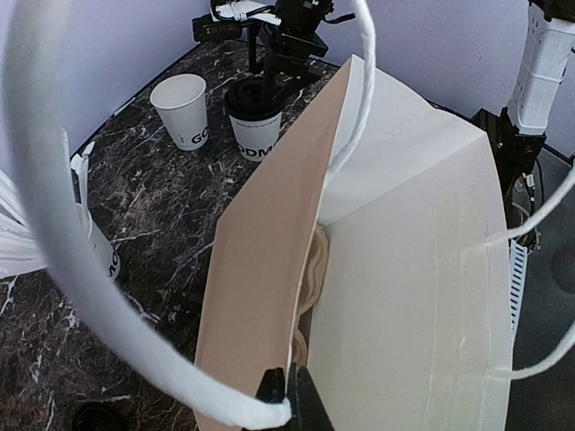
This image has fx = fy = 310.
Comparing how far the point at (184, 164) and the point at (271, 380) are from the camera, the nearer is the point at (271, 380).
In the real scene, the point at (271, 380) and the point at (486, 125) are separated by 28.3 inches, point to point.
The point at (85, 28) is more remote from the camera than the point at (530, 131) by 3.4 inches.
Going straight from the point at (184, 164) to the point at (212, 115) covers 4.9 inches.
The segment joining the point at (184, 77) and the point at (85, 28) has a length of 10.0 inches.
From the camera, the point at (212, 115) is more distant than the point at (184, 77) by 4.3 inches.
